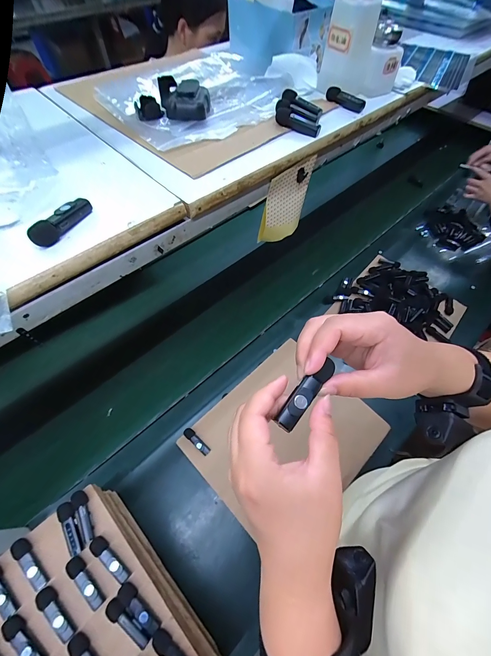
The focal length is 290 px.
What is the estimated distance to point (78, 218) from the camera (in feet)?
0.919

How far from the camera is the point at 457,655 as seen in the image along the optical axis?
14.3 centimetres

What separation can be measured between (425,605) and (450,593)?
17 millimetres

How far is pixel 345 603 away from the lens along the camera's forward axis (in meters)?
0.213

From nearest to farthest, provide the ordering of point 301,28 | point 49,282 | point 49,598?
point 49,282 → point 49,598 → point 301,28

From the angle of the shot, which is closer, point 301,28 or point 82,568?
point 82,568

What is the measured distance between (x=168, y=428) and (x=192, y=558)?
23.4 cm

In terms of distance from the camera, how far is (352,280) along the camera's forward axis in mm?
838

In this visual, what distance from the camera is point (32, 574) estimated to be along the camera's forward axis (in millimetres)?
356

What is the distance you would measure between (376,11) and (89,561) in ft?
2.745

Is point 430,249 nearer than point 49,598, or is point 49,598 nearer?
point 49,598

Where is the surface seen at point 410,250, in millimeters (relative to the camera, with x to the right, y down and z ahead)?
(532, -249, 908)

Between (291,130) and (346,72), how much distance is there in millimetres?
179

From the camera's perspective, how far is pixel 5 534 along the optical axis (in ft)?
1.470

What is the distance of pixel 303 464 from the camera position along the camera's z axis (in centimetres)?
19.2

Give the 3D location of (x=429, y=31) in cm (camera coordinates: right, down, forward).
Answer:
(40.4, -64.5, 61.9)

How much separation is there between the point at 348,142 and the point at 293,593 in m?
0.540

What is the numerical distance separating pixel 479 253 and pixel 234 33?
898 mm

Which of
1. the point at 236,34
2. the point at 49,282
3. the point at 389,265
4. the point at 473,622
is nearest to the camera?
the point at 473,622

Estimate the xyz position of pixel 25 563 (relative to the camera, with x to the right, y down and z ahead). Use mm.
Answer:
(-275, 296, 363)

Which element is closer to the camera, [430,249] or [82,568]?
[82,568]

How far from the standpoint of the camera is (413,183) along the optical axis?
107.5 cm

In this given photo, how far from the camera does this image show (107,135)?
39.1 centimetres
